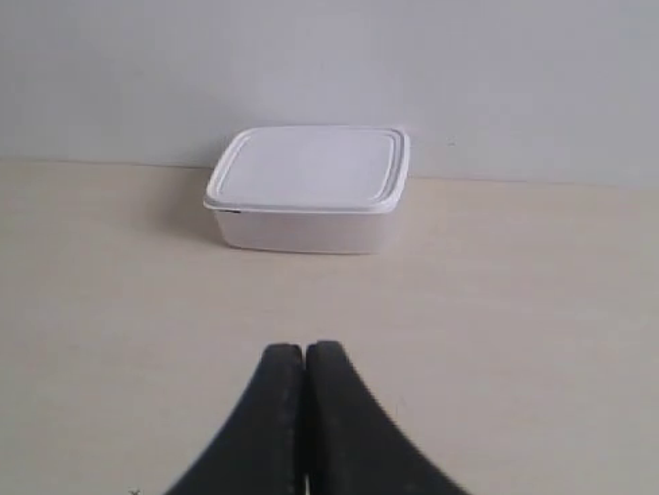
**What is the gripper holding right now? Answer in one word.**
Nothing

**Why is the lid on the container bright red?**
It isn't red; it's white.

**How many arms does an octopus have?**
An octopus has eight arms.

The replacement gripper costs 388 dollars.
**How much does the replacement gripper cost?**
388 dollars

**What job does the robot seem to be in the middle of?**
It may be about to reach for the lidded container, though the exact task isn't clear.

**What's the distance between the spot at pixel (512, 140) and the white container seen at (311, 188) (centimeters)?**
20.7 cm

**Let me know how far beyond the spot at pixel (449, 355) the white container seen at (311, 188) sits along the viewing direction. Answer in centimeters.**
8.8 cm

